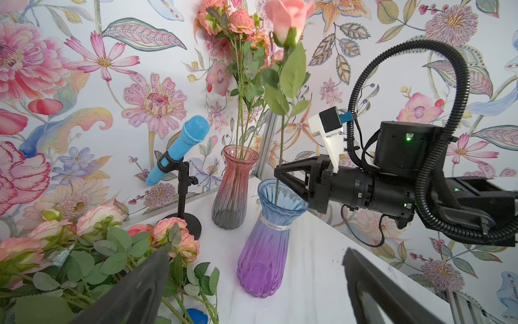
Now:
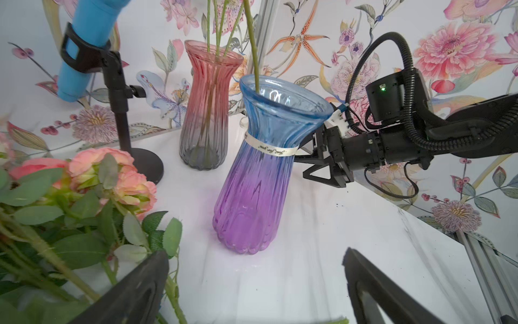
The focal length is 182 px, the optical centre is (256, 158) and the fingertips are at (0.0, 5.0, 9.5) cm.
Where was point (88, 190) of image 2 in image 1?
[161, 246]
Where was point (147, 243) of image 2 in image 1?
[198, 283]
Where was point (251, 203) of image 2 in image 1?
[263, 260]
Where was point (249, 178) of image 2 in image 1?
[262, 242]
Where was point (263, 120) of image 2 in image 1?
[270, 212]
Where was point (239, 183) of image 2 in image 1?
[255, 245]
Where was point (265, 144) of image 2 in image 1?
[271, 223]
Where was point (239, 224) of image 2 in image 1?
[255, 274]
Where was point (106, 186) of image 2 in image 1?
[173, 244]
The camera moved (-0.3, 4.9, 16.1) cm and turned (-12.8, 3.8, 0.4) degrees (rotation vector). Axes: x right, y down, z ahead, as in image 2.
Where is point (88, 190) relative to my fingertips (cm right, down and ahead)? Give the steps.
Same point in image 1: (161, 246)
Lens distortion: small
With the camera's turn undone = (161, 246) rotated by (12.8, -3.8, -0.4) degrees = (154, 203)
Shift in x = 154 - 88 = 66 px
Pixels from centre = 154 - 256 = -102 px
Depth = (focal length * move right - pixels from centre * move ahead) / shift = (182 * (-0.3) - (-102) * 16.1) / 66 = (-54.6 - (-1642.2)) / 66 = 1587.6 / 66 = 24.1 cm
Right of the camera: about -22.3 cm
Down from the camera: about 4.0 cm
Offset = (right, down, depth) - fingertips = (-22.3, 4.0, 24.1) - (0.0, 5.0, 9.5) = (-22.3, -1.0, 14.6) cm
Between the fingers? no
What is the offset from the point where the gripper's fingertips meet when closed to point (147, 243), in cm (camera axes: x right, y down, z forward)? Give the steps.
Same point in image 1: (198, 283)
Lens distortion: small
With the camera's turn undone = (198, 283) rotated by (12.8, -3.8, -0.4) degrees = (193, 233)
Shift in x = 193 - 147 = 46 px
Pixels from centre = 193 - 256 = -63 px
Depth = (focal length * move right - pixels from centre * move ahead) / shift = (182 * (-0.3) - (-63) * 16.1) / 46 = (-54.6 - (-1014.3)) / 46 = 959.7 / 46 = 20.9 cm
Right of the camera: about -12.6 cm
Down from the camera: about 9.1 cm
Offset = (right, down, depth) - fingertips = (-12.6, 9.1, 20.9) - (0.0, 5.0, 9.5) = (-12.6, 4.1, 11.4) cm
Between the fingers? no
